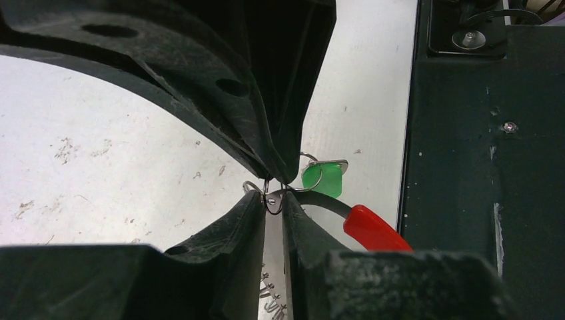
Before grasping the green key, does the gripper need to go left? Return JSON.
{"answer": false}

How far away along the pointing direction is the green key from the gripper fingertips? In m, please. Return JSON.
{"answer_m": 0.009}

